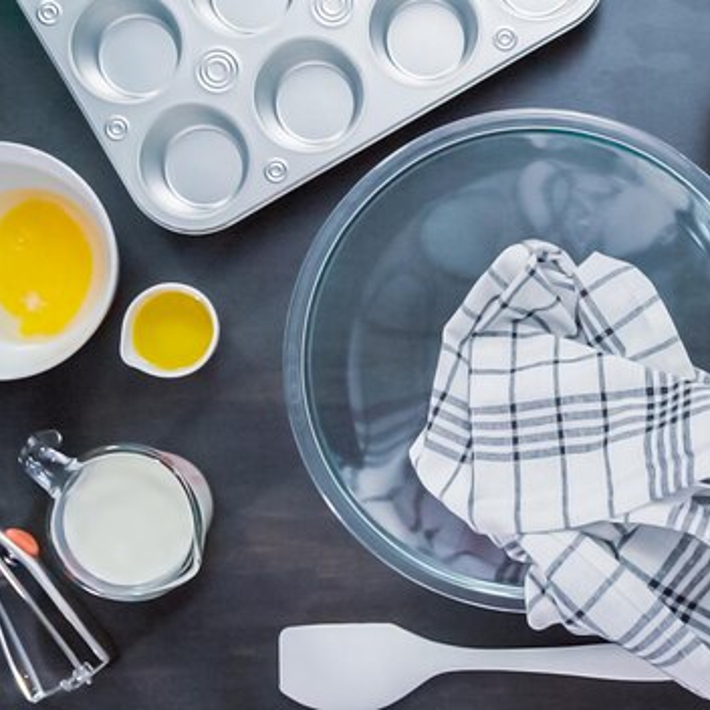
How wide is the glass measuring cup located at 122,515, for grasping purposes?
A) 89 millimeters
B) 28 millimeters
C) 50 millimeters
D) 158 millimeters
A
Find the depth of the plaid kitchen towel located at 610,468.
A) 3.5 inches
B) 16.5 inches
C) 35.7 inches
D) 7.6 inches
C
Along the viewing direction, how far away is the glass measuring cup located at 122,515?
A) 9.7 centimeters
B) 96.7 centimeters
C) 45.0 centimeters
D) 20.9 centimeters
B
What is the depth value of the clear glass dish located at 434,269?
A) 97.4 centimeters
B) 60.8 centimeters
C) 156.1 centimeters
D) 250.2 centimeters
A
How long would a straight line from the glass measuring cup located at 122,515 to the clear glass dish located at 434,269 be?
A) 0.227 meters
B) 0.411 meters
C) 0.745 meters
A
